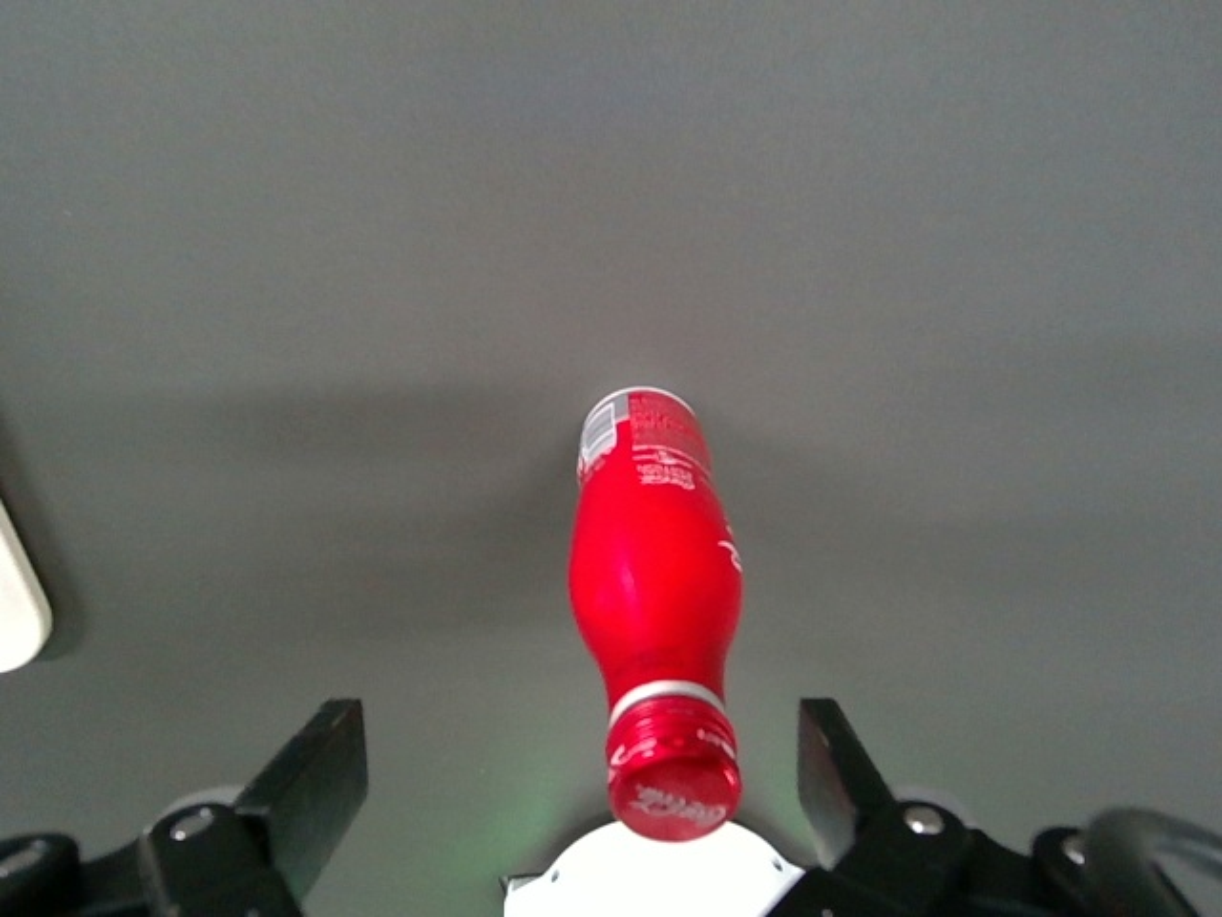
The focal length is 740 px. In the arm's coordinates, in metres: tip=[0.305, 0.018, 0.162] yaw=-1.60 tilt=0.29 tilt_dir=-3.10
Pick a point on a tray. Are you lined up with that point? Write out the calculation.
Tray: pixel (18, 597)
Going straight down, the gripper lands at: (578, 599)
Error right in the image ≈ -0.266 m
Error up in the image ≈ -0.076 m
Image right, in the arm's axes = (cos(yaw), sin(yaw)) = (cos(-1.60), sin(-1.60)) = (-0.029, -1.000)
Image up, in the arm's axes = (-sin(yaw), cos(yaw)) = (1.000, -0.029)
Move = error right * image right + error up * image up = -0.266 * (-0.029, -1.000) + (-0.076) * (1.000, -0.029) = (-0.068, 0.268) m
Target = tip + move = (0.305, 0.018) + (-0.068, 0.268) = (0.237, 0.286) m
Length of the move = sqrt((-0.068)^2 + 0.268^2) = 0.276 m
Lined up (within 0.02 m)? 0.276 >= 0.02, so no
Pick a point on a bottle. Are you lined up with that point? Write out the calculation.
Bottle: pixel (655, 574)
Going straight down, the gripper lands at: (578, 599)
Error right in the image ≈ 0.020 m
Error up in the image ≈ 0.012 m
Image right, in the arm's axes = (cos(yaw), sin(yaw)) = (cos(-1.60), sin(-1.60)) = (-0.029, -1.000)
Image up, in the arm's axes = (-sin(yaw), cos(yaw)) = (1.000, -0.029)
Move = error right * image right + error up * image up = 0.020 * (-0.029, -1.000) + 0.012 * (1.000, -0.029) = (0.011, -0.020) m
Target = tip + move = (0.305, 0.018) + (0.011, -0.020) = (0.316, -0.002) m
Length of the move = sqrt(0.011^2 + (-0.020)^2) = 0.023 m
Lined up (within 0.02 m)? 0.023 >= 0.02, so no
